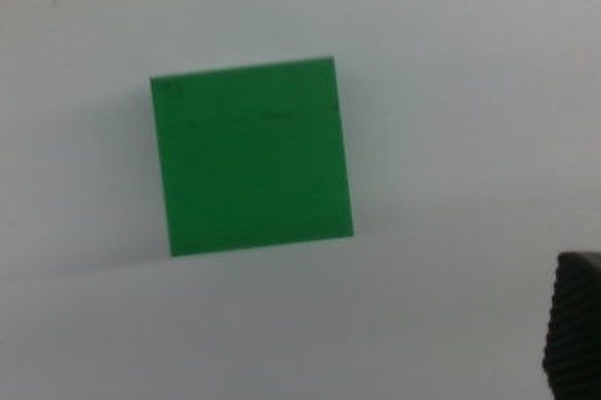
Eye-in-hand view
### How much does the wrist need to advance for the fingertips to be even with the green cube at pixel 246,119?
approximately 10.2 centimetres

